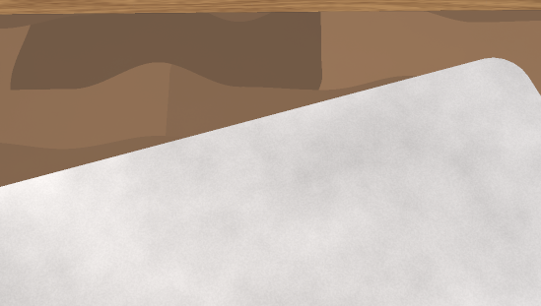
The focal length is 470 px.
In camera coordinates, the spot at x=532, y=3 has a depth of 1210 mm.
The range from the camera to the spot at x=91, y=282 is 199 mm.
Looking through the camera, the spot at x=394, y=202 is about 226 mm away.
Of the spot at x=315, y=177 and the spot at x=31, y=7, the one in front from the camera's view is the spot at x=315, y=177.
The photo places the spot at x=233, y=287 at a depth of 203 mm.
Along the camera's viewing axis, the spot at x=370, y=192 is 227 mm out.
